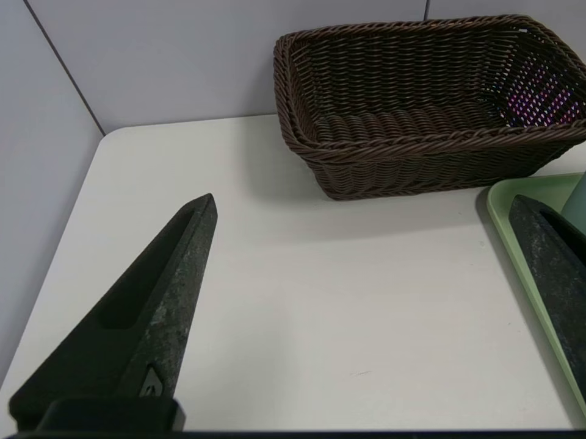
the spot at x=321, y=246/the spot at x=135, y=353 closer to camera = The spot at x=135, y=353.
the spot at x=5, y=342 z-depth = 34.4cm.
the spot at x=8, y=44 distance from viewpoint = 37.8cm.
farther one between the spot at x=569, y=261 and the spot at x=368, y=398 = The spot at x=368, y=398.
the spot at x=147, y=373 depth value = 7.6cm.
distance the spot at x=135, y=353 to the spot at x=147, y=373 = 0.7cm.
